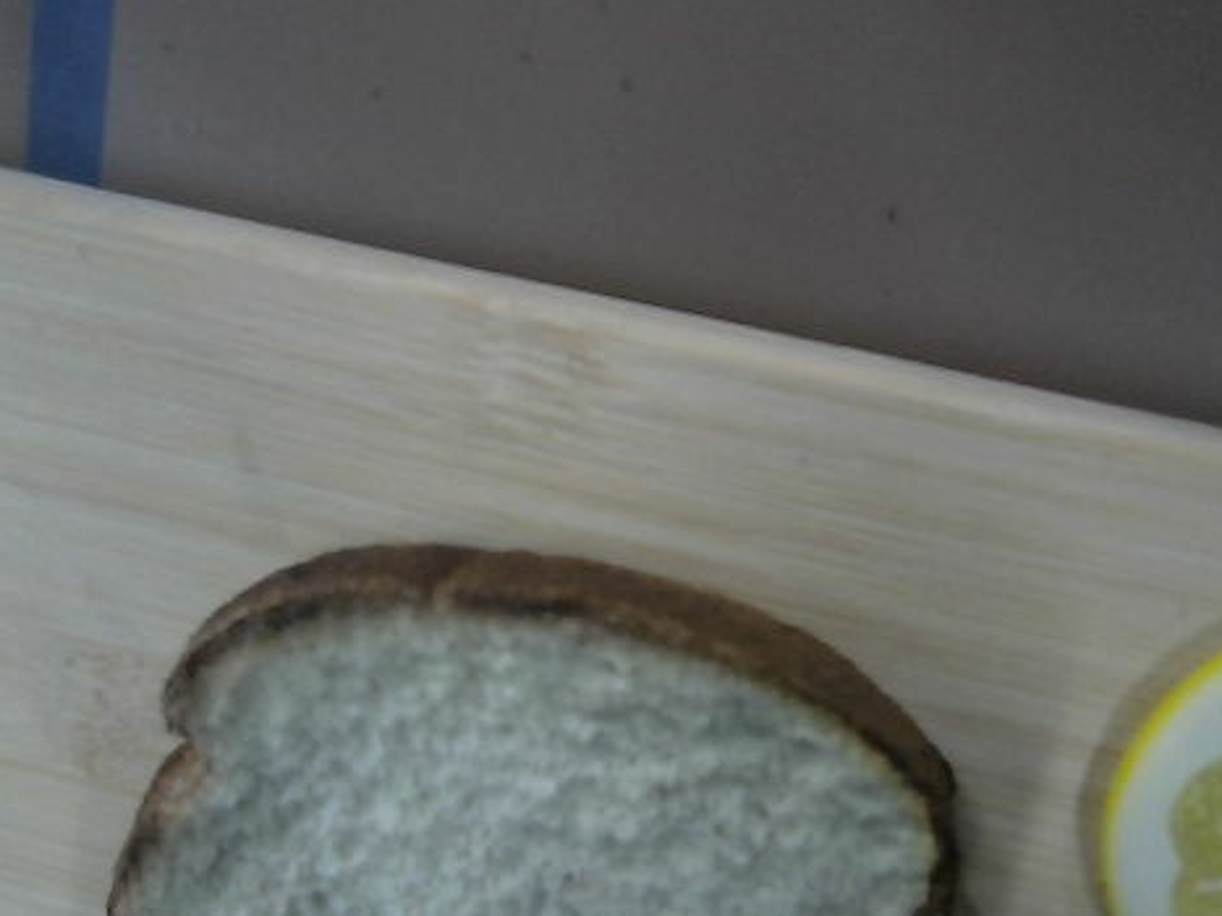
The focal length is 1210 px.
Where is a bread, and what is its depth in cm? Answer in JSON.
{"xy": [647, 833], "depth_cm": 13.0}
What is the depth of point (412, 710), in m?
0.131
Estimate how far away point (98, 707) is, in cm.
15.5
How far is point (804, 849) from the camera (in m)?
0.128
